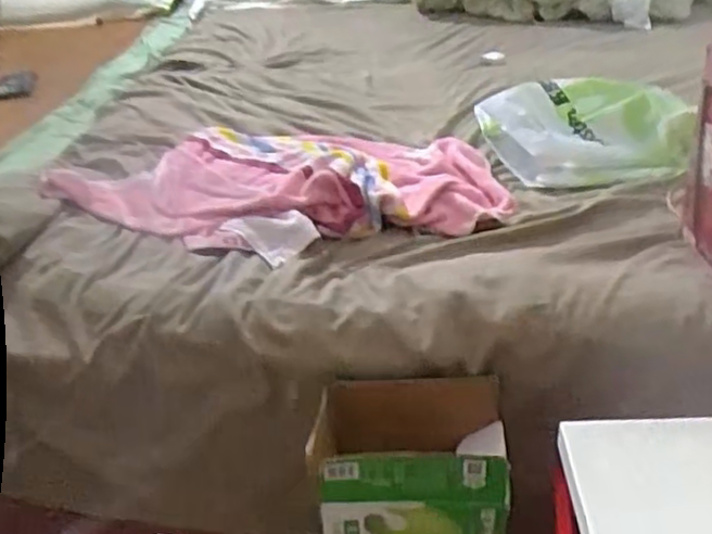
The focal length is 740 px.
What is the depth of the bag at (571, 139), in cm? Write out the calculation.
Opposite edges: (482, 135), (695, 123)
Actual size ≈ 32.4 cm
Size in the image = √((695 - 482)² + (135 - 123)²) = 213 px
Distance from the camera = focal length × actual size / size in the image = 740 × 32.4 / 213 = 112.6 cm
